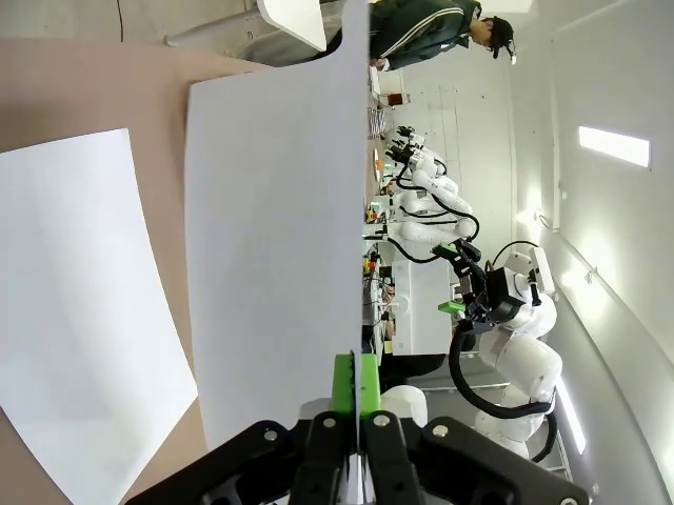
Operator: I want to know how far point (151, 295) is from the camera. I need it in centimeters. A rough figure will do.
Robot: About 34 cm.
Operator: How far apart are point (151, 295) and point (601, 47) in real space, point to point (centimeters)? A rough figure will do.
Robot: Straight line: 328 cm.
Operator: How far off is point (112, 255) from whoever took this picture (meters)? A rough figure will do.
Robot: 0.29 m.
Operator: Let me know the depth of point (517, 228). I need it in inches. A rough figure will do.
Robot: 182 in or so.
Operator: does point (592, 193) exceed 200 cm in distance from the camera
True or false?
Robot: true
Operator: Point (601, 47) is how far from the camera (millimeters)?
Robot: 2069 mm, roughly.
